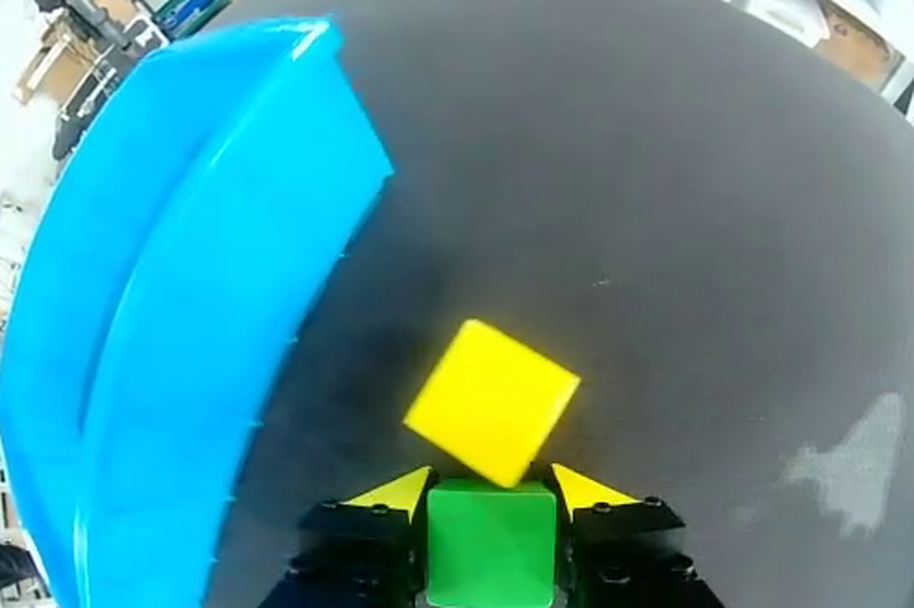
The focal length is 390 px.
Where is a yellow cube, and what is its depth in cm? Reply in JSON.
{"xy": [494, 401], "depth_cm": 8.5}
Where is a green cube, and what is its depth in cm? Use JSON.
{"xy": [490, 545], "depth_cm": 8.6}
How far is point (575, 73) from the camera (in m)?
0.14
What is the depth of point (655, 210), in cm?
12.2
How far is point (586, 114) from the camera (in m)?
0.13
